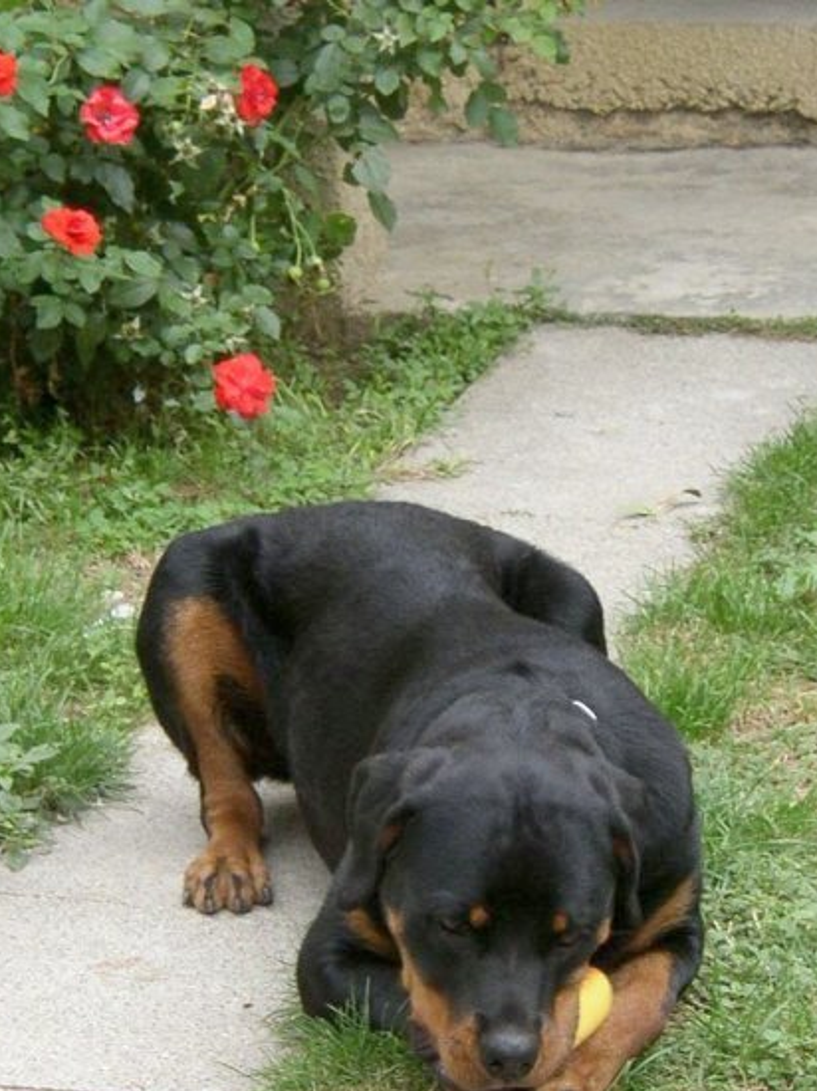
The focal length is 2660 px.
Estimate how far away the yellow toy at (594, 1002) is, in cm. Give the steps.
Edge pixels: (591, 968), (586, 1041)
Actual span: about 11.6 cm
Span in pixels = sqrt((591 - 586)^2 + (1041 - 968)^2) = 73 px
Depth = focal length * actual span / span in pixels = 2660 * 11.6 / 73 = 422.7 cm
